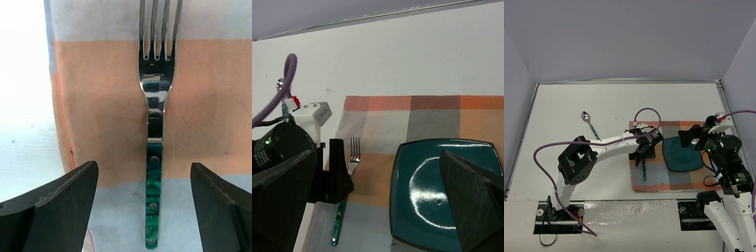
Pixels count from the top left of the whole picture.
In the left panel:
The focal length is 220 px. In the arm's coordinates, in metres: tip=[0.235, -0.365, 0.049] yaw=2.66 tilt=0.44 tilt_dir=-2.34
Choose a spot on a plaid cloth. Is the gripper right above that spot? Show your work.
Plaid cloth: at (217, 120)
Spot straight below the gripper: (141, 151)
Error right in the picture ≈ 0.056 m
Error up in the picture ≈ 0.022 m
Picture right, in the arm's axes = (cos(yaw), sin(yaw)) = (cos(2.66), sin(2.66)) = (-0.886, 0.463)
Picture up, in the arm's axes = (-sin(yaw), cos(yaw)) = (-0.463, -0.886)
Move = error right * picture right + error up * picture up = 0.056 * (-0.886, 0.463) + 0.022 * (-0.463, -0.886) = (-0.060, 0.006) m
Target = tip + move = (0.235, -0.365) + (-0.060, 0.006) = (0.175, -0.359) m
Distance to move = sqrt((-0.060)^2 + 0.006^2) = 0.060 m
Lined up (within 0.02 m)? 0.060 >= 0.02, so no
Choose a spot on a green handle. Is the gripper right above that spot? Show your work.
Green handle: at (153, 206)
Spot straight below the gripper: (141, 151)
Error right in the picture ≈ 0.008 m
Error up in the picture ≈ -0.051 m
Picture right, in the arm's axes = (cos(yaw), sin(yaw)) = (cos(2.66), sin(2.66)) = (-0.886, 0.463)
Picture up, in the arm's axes = (-sin(yaw), cos(yaw)) = (-0.463, -0.886)
Move = error right * picture right + error up * picture up = 0.008 * (-0.886, 0.463) + (-0.051) * (-0.463, -0.886) = (0.017, 0.049) m
Target = tip + move = (0.235, -0.365) + (0.017, 0.049) = (0.252, -0.316) m
Distance to move = sqrt(0.017^2 + 0.049^2) = 0.052 m
Lined up (within 0.02 m)? 0.052 >= 0.02, so no
